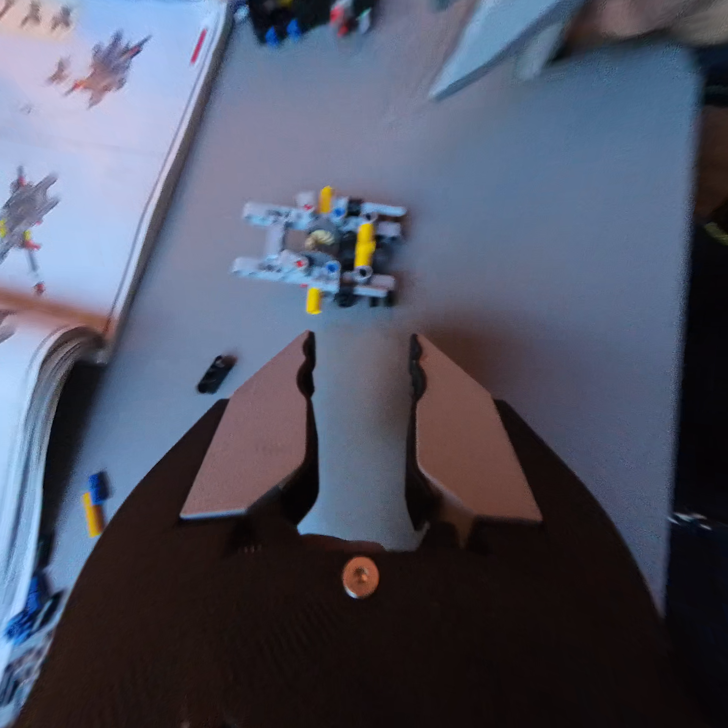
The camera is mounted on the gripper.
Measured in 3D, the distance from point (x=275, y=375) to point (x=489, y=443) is 6.9cm.
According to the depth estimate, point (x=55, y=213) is 19.7cm from the camera.
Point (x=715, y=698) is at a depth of 18.4cm.
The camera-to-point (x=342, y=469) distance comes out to 16.1cm.
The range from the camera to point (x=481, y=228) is 18.0cm.
